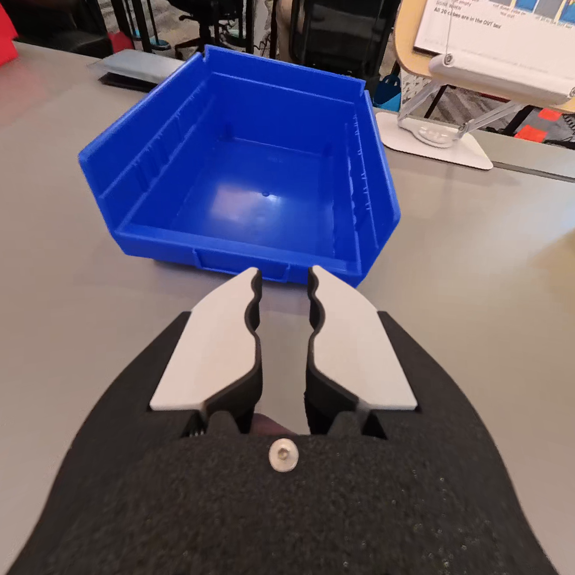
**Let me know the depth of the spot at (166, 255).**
20 centimeters

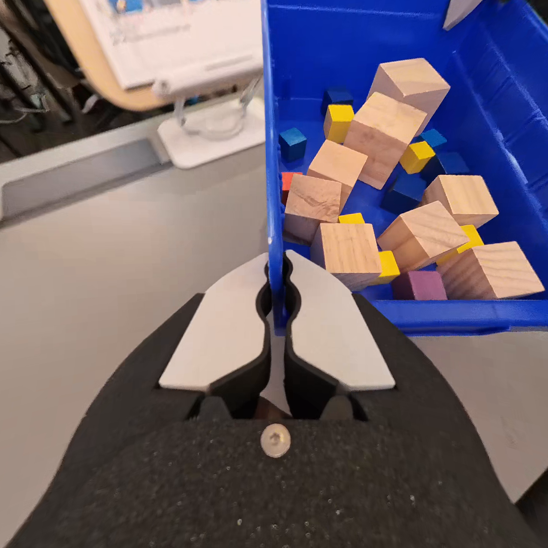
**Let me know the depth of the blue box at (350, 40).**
24 centimeters

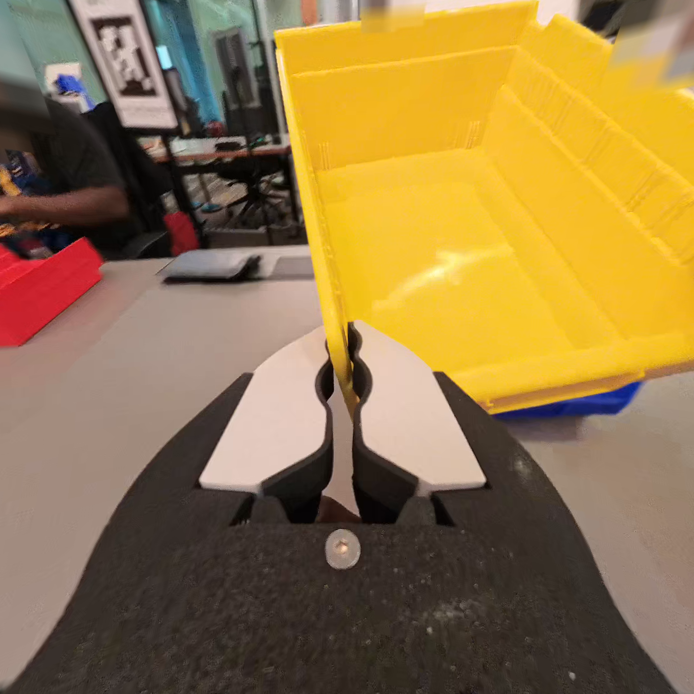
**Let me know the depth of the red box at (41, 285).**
58 centimeters

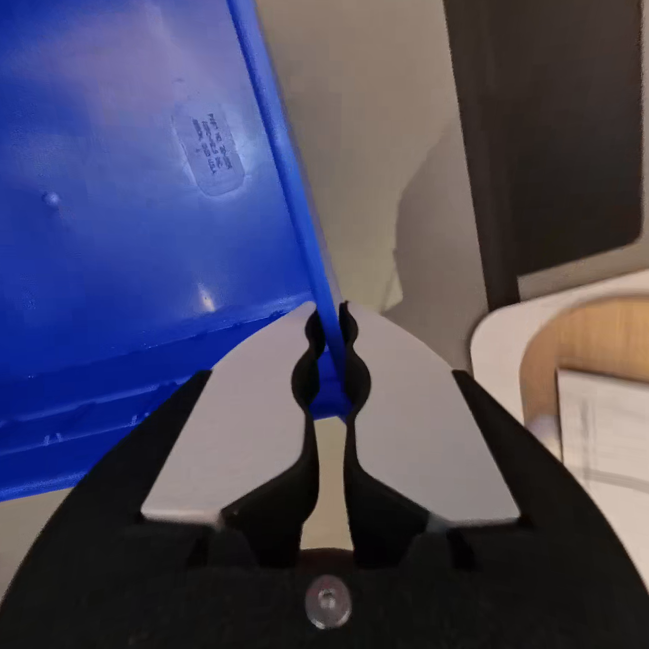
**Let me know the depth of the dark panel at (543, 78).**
25 centimeters

